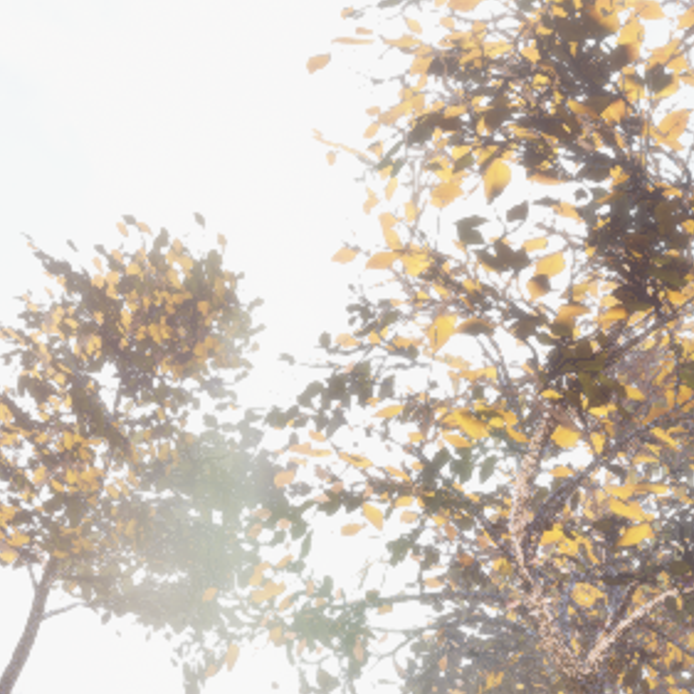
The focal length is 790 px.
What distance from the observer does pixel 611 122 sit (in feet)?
66.8

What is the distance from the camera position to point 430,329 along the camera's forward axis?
2450 centimetres

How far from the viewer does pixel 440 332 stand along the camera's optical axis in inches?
966

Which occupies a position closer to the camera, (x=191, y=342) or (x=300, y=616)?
(x=300, y=616)

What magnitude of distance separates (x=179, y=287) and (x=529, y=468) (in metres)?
24.8

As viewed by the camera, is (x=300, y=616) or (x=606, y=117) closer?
(x=606, y=117)

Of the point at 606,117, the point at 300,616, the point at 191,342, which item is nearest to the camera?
the point at 606,117

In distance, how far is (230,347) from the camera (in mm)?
47808

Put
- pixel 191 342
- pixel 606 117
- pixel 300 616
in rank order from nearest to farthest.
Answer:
pixel 606 117, pixel 300 616, pixel 191 342

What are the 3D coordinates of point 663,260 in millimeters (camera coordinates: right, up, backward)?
(7575, 2044, -20513)

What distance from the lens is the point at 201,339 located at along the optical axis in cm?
4682

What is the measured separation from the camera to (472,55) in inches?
771

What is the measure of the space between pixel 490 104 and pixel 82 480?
3054cm

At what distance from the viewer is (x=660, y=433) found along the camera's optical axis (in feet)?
89.2

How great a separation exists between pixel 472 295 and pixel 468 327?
0.92m

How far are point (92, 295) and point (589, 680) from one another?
31.8 m

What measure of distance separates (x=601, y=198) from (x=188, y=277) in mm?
29226

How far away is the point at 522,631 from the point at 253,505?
22270 millimetres

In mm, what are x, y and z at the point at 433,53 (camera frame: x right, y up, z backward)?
(2044, 7385, -20883)

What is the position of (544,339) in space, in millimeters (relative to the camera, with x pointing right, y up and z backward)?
(5117, 134, -21845)

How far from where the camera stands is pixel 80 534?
35802mm

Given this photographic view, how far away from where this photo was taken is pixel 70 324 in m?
42.7
